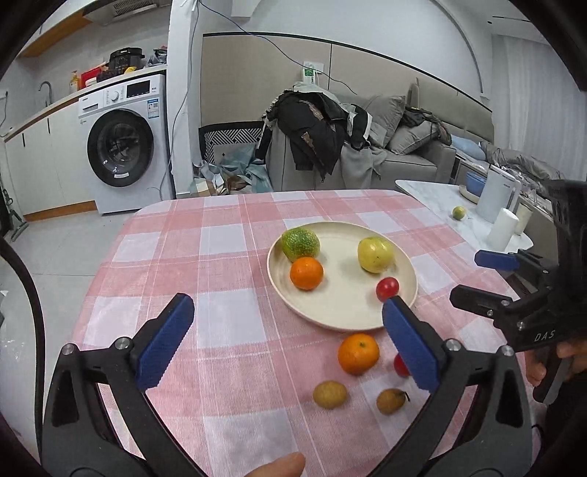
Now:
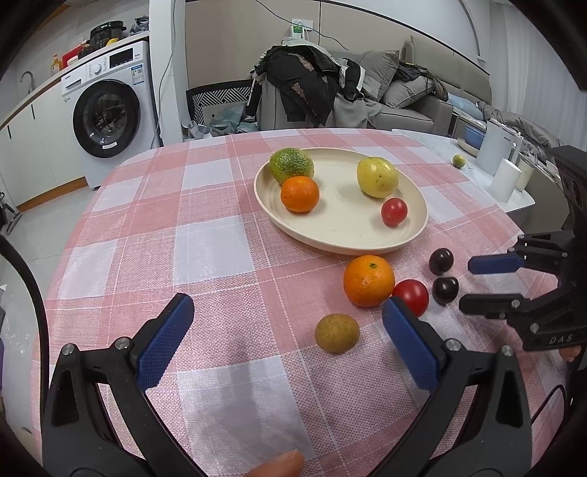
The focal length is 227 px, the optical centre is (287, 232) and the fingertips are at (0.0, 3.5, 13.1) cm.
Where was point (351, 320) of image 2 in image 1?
[341, 385]
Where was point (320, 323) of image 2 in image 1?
[317, 386]
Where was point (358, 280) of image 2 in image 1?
[349, 356]
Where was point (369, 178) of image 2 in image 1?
[368, 258]
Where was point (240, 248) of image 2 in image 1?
[254, 319]
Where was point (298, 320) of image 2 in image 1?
[300, 382]
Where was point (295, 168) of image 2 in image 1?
[303, 249]
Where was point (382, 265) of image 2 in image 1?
[369, 344]
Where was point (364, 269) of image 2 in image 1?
[354, 347]
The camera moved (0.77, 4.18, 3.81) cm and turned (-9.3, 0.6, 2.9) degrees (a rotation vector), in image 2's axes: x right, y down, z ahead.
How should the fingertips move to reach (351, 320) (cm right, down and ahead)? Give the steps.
In image 1: (341, 385)
Lens distortion: too large to triangulate
Depth ~ 12.4 cm
Right of the camera ~ 3.8 cm
Down from the camera ~ 5.2 cm
From the fingertips = (right, down, depth) - fingertips = (3.8, 5.2, 12.4) - (0.0, 3.5, 13.1) = (3.8, 1.7, -0.7) cm
Between the fingers? maybe
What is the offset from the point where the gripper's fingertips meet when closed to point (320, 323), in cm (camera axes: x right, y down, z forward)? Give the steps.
In image 1: (317, 386)
Lens distortion: too large to triangulate
Depth ~ 12.5 cm
Right of the camera ~ 1.9 cm
Down from the camera ~ 5.4 cm
From the fingertips = (right, down, depth) - fingertips = (1.9, 5.4, 12.5) - (0.0, 3.5, 13.1) = (1.9, 1.9, -0.6) cm
Between the fingers? maybe
